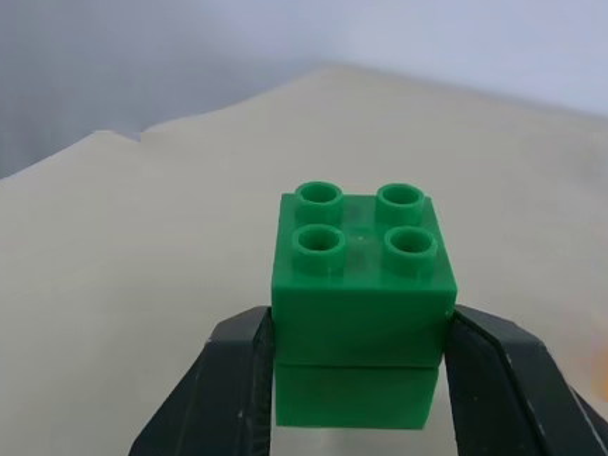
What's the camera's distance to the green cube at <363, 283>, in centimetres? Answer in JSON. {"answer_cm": 9.2}
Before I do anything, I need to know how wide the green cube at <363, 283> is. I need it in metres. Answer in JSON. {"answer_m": 0.030}
